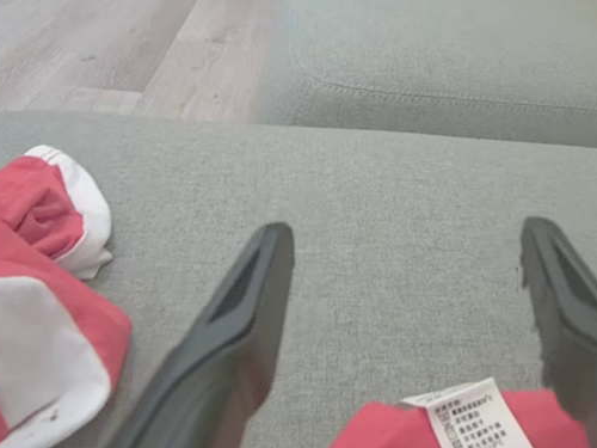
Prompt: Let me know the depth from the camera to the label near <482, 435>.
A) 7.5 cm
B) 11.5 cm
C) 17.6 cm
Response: C)

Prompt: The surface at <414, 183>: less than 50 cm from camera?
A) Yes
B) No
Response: A)

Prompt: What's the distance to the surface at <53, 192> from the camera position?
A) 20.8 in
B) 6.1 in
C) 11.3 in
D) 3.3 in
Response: C)

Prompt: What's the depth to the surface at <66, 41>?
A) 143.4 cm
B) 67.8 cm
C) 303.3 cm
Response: A)

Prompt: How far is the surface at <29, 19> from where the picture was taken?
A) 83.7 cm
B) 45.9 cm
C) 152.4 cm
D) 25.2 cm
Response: C)

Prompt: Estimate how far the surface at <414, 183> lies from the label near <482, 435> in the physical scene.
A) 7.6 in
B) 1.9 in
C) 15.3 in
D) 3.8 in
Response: A)

